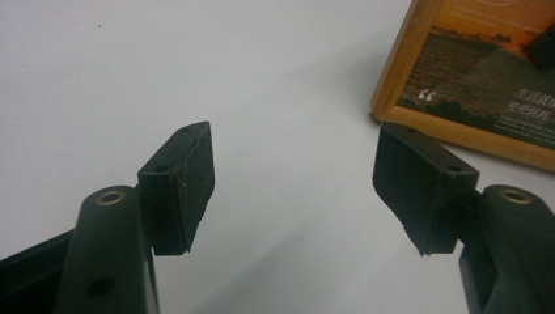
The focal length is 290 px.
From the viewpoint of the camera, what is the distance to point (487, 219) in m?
0.066

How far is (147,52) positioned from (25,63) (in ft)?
0.273

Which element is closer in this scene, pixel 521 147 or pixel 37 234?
pixel 37 234

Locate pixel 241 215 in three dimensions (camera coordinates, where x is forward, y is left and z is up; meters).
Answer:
(0.160, 0.020, -0.033)

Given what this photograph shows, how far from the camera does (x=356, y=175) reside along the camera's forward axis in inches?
7.44

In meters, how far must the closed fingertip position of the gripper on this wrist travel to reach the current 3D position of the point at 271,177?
0.073

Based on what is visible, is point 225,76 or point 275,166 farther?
point 225,76

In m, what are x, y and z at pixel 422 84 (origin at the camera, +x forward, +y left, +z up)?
(0.196, -0.100, 0.051)

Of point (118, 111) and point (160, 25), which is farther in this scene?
point (160, 25)

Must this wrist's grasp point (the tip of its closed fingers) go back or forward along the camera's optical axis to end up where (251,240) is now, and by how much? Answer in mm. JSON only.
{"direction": "forward", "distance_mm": 45}

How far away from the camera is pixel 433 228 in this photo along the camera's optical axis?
0.260ft

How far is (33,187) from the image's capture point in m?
0.152

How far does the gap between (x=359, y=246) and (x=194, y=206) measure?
108 mm

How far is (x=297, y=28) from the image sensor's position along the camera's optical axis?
0.965ft

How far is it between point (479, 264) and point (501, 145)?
0.589 ft

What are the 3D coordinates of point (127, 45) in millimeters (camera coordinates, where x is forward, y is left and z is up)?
(236, 126, 94)

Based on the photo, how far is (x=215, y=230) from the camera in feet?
0.499

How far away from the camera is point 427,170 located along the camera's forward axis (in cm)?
8.1

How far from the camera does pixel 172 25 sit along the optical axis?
0.263 m

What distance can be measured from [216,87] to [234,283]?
0.145 m

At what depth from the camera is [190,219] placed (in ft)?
0.271

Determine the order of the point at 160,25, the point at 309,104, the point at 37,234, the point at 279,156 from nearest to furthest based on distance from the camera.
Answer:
the point at 37,234, the point at 279,156, the point at 309,104, the point at 160,25

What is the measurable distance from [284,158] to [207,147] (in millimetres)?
94

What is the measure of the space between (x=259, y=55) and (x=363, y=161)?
0.134m

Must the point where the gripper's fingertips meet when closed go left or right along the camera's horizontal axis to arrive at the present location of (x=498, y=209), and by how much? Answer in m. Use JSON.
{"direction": "right", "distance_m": 0.047}

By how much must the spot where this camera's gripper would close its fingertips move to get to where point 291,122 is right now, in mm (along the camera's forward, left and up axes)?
(102, -5, 21)

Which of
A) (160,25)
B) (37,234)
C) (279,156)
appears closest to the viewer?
(37,234)
